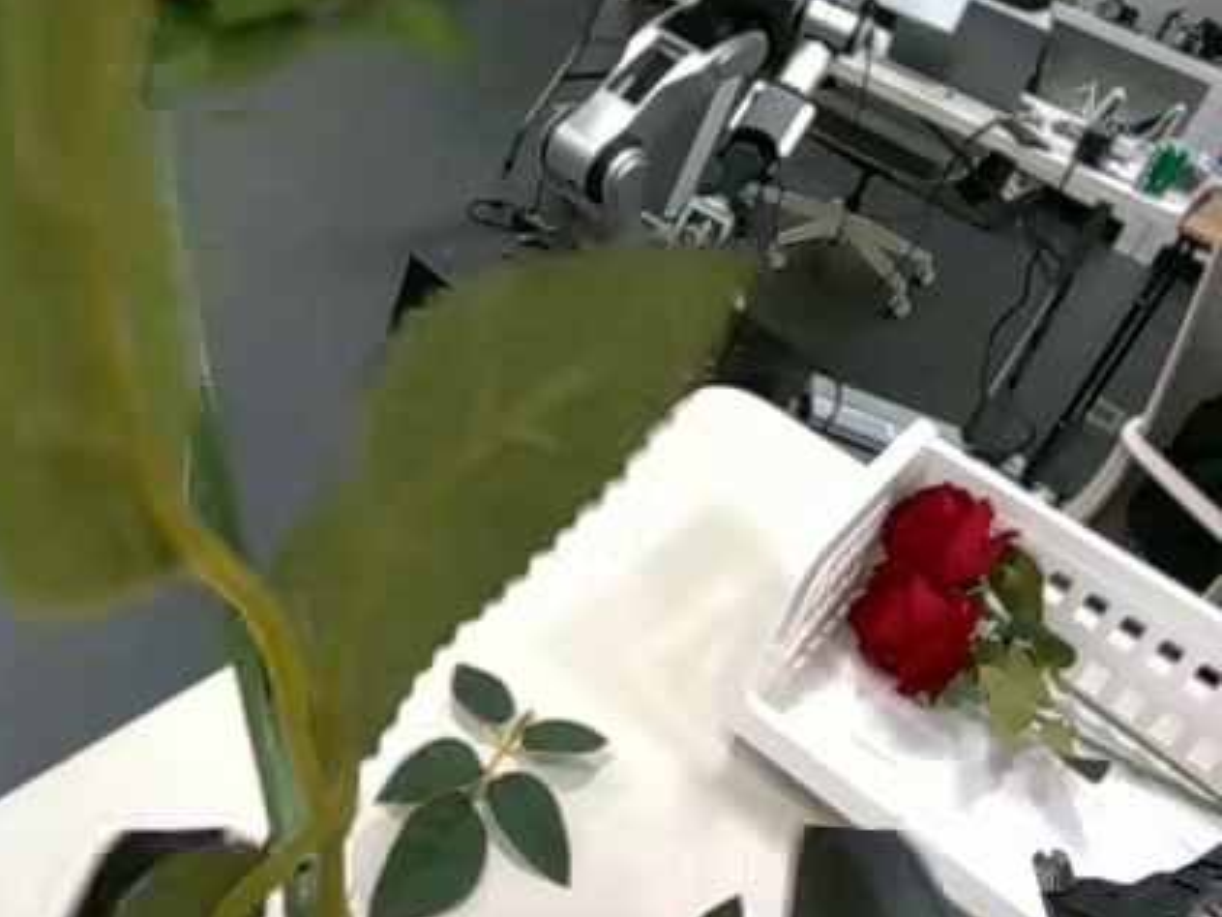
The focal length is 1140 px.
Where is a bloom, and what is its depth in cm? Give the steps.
Location: (947, 538)
Endpoints: (898, 505), (992, 564)
Span in pixels = √((992 - 898)² + (564 - 505)²) = 111 px
Physical span ≈ 6.7 cm
Distance from the camera = focal length · physical span / span in pixels = 1140 · 6.7 / 111 = 68.8 cm
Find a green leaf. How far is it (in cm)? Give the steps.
Location: (439, 854)
Endpoints: (392, 847), (472, 887)
Span in pixels = √((472 - 392)² + (887 - 847)²) = 89 px
Physical span ≈ 4.1 cm
Distance from the camera = focal length · physical span / span in pixels = 1140 · 4.1 / 89 = 52.5 cm
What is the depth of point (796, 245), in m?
3.633
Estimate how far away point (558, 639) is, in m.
0.664
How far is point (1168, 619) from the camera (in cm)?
72.4
